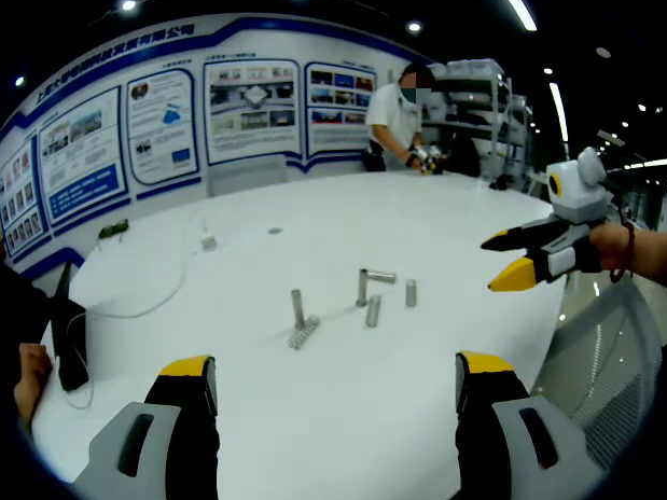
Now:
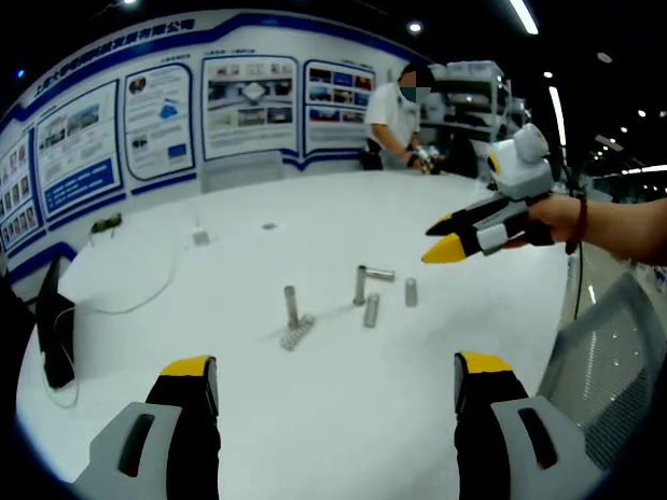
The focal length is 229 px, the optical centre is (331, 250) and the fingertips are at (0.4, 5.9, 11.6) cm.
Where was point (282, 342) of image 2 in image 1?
[289, 342]
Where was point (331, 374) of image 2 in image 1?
[335, 371]
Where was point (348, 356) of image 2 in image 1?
[351, 354]
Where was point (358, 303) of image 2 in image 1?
[360, 304]
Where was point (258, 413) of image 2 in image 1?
[265, 409]
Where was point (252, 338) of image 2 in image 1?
[260, 339]
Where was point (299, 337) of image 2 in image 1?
[305, 338]
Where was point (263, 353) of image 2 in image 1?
[270, 354]
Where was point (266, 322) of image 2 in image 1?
[273, 324]
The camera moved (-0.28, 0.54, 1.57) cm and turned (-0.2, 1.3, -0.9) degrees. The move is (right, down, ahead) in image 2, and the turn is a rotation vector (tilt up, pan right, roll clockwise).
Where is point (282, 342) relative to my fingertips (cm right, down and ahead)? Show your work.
Match in image 1: (289, 342)
Lens distortion: small
Without the rotation = (289, 342) rotated by (0.2, -1.3, 0.9) degrees = (282, 341)
Shift in y = 341 - 342 = -1 px, too small to triangulate
Depth by eye ~ 24.1 cm
Right of the camera ~ -5.5 cm
Down from the camera ~ 10.4 cm
From the fingertips = (right, down, depth) - fingertips = (-5.5, 10.4, 24.1) - (0.4, 5.9, 11.6) = (-5.9, 4.5, 12.5) cm
If I closed now, would that point be between the fingertips? no
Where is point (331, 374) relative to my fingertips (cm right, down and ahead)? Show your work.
Match in image 1: (335, 371)
Lens distortion: too large to triangulate
Depth by eye ~ 20.9 cm
Right of the camera ~ 0.0 cm
Down from the camera ~ 12.6 cm
From the fingertips = (right, down, depth) - fingertips = (0.0, 12.6, 20.9) - (0.4, 5.9, 11.6) = (-0.4, 6.7, 9.3) cm
If I closed now, would that point be between the fingertips? no
